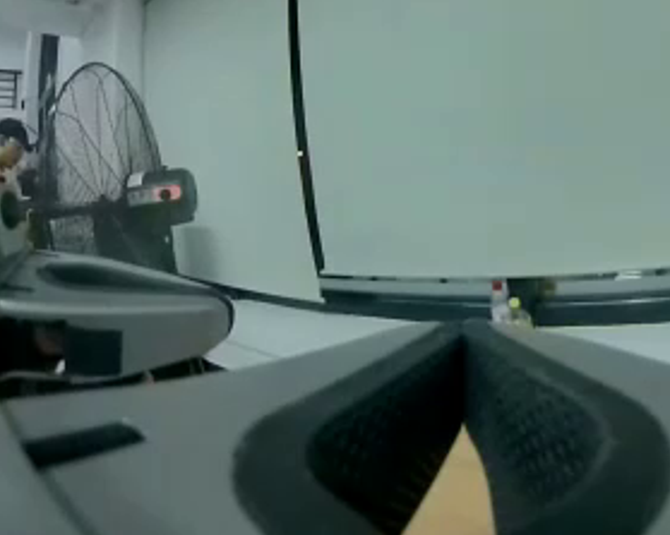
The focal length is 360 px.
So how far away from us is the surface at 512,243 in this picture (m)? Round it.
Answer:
1.12 m
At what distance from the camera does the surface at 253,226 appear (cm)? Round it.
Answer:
197 cm
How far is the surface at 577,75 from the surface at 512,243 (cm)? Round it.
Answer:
60 cm
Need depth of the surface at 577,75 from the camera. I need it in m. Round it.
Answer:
0.80 m
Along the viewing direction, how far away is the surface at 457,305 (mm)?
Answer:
1575 mm
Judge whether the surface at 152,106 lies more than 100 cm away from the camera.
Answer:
yes
